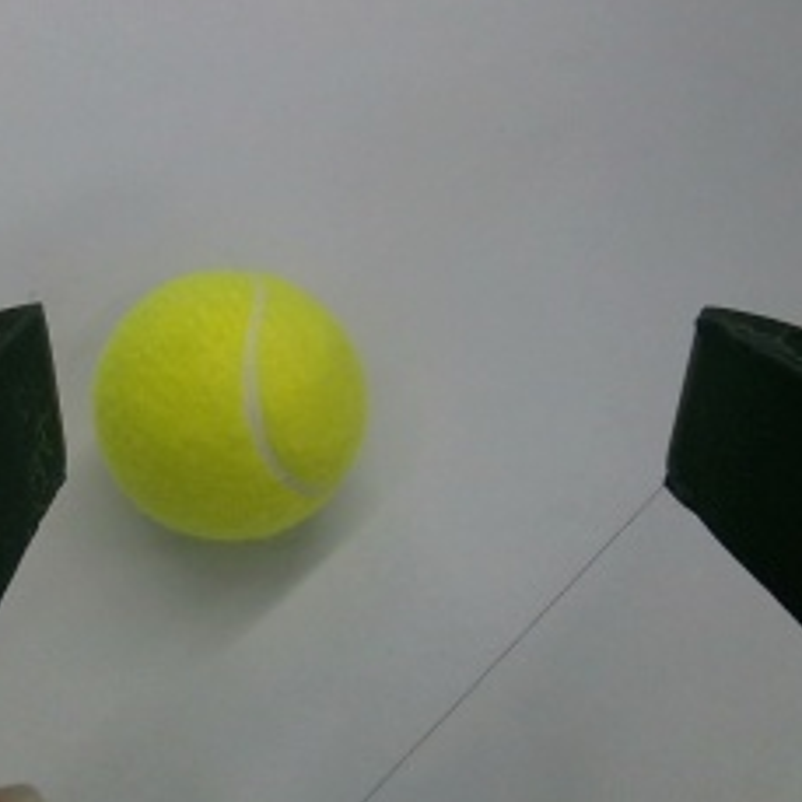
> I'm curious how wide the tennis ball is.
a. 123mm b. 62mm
b
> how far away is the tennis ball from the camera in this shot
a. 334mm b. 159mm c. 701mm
b
